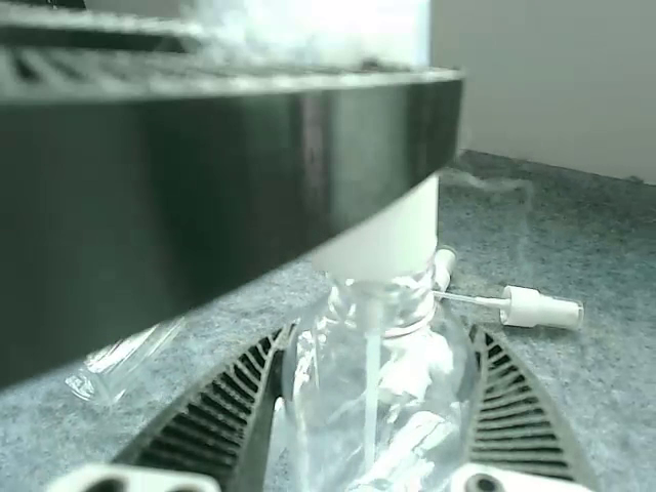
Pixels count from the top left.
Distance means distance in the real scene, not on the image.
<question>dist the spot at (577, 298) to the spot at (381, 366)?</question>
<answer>approximately 24.1 cm</answer>
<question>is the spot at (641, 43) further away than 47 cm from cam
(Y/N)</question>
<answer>N</answer>
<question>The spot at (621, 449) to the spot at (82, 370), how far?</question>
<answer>approximately 26.9 cm</answer>
